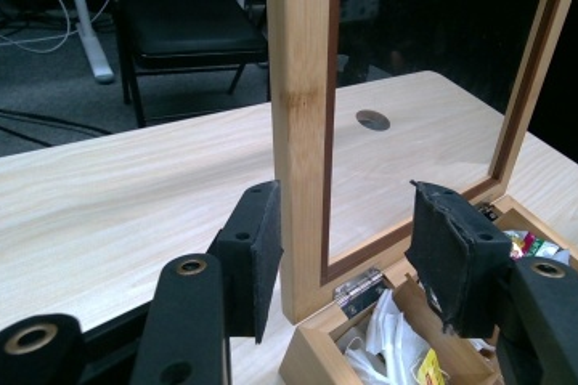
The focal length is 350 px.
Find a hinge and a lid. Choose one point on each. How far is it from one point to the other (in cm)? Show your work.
Hinge: pixel (358, 292), depth ≈ 20.6 cm
Lid: pixel (370, 135), depth ≈ 17.1 cm
Offset in the image plane ≈ 8.7 cm
Depth offset = 20.6 − 17.1 = 3.5 cm
Total distance = √(offset in the image plane² + depth offset²) = √(8.7² + 3.5²) = 9.4 cm
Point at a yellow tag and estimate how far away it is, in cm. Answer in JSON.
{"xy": [429, 366], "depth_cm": 19.4}
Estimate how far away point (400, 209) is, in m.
0.22
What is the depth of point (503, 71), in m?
0.23
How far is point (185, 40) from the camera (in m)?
0.96
